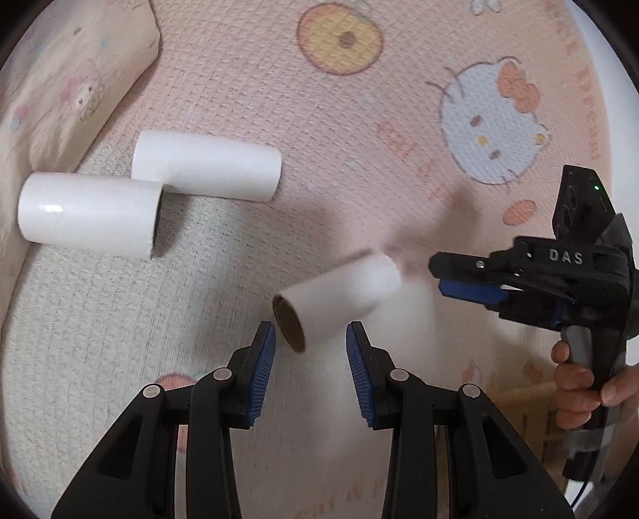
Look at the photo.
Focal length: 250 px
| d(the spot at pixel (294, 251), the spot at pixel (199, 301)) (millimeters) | 84 |
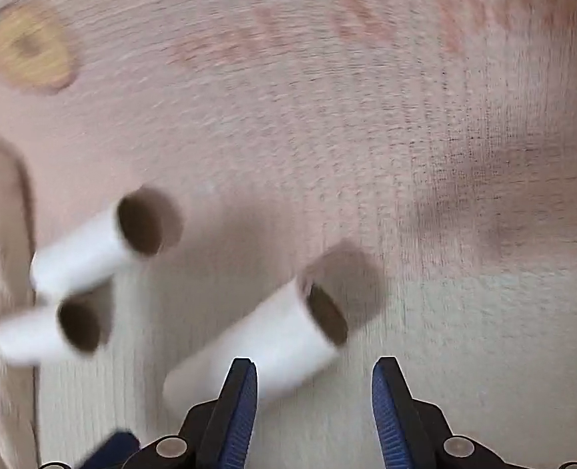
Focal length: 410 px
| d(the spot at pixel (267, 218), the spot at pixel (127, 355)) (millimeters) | 111 |
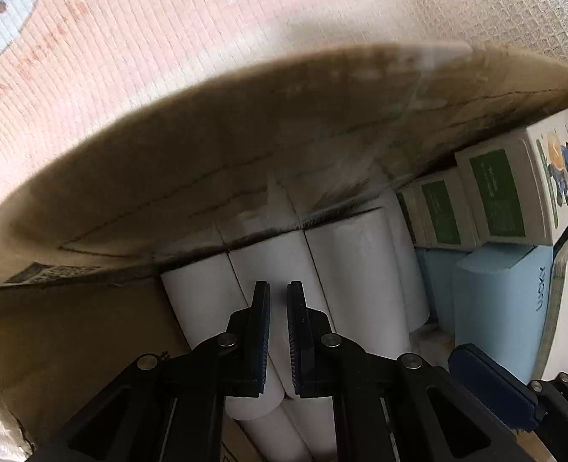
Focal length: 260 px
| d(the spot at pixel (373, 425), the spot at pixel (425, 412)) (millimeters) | 14 |
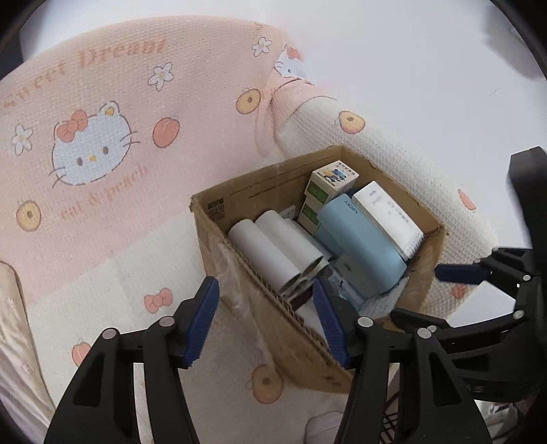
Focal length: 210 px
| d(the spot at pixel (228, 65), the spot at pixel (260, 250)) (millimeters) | 418 |
